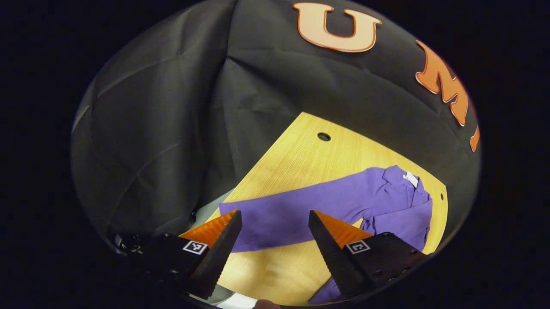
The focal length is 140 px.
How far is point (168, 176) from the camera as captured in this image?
525mm

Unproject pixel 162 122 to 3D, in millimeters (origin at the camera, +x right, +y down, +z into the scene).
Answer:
(-481, -170, 423)

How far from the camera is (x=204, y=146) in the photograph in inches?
28.83

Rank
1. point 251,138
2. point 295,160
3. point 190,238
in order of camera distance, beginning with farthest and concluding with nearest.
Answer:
1. point 251,138
2. point 295,160
3. point 190,238

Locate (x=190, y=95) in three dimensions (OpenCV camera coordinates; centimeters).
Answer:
(-38.7, -32.0, 48.7)

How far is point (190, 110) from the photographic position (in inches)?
20.77

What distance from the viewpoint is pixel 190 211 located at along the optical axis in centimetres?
72.8

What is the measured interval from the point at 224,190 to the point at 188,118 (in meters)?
0.70

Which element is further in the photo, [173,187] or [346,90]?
[173,187]

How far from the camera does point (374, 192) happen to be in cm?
32.5

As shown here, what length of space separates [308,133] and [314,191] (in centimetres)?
26.7

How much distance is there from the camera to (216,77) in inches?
21.81

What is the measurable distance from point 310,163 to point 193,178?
0.67 metres

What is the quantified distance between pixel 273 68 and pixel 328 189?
23.04 inches

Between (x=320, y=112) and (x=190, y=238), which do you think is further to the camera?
(x=320, y=112)

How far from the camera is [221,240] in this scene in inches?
3.31

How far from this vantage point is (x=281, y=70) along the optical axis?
0.49 metres
